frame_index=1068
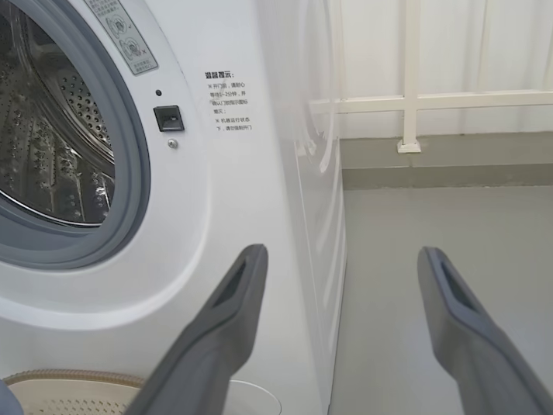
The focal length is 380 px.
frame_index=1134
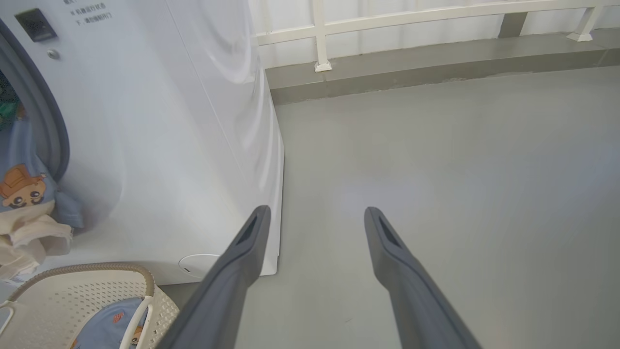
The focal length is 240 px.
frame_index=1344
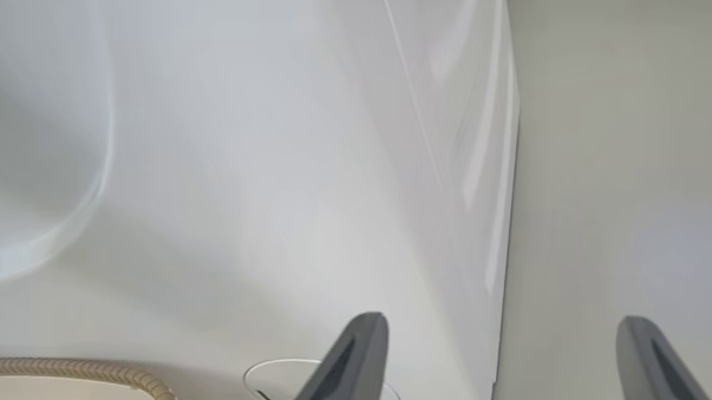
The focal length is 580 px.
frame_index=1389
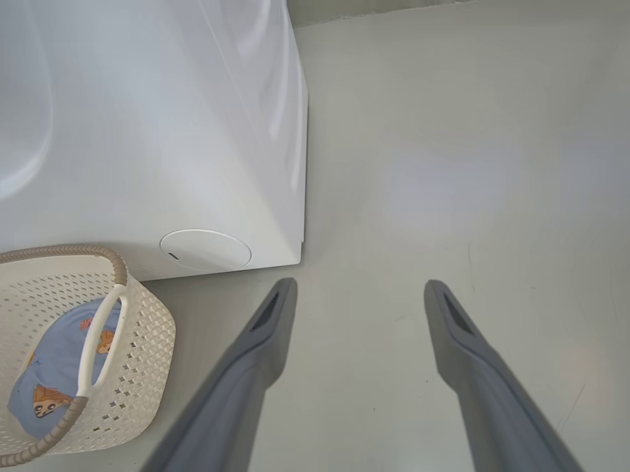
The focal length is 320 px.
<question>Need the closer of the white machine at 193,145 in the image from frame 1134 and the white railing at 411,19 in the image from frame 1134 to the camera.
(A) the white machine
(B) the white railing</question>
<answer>A</answer>
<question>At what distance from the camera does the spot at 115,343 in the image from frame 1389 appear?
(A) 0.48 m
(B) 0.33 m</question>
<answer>B</answer>
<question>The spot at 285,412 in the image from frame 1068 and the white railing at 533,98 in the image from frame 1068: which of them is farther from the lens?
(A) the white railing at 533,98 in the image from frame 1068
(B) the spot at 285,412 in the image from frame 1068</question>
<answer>A</answer>
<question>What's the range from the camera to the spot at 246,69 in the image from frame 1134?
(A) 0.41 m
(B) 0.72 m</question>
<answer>A</answer>
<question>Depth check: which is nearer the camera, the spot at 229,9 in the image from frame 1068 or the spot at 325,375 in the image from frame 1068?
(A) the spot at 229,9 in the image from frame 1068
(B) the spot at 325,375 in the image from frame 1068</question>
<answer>A</answer>
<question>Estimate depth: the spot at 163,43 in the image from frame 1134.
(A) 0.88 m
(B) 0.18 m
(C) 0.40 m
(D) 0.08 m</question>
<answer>B</answer>
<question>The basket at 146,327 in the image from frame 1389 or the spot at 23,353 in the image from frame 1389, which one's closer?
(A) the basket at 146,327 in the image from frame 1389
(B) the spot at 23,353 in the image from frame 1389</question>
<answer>A</answer>
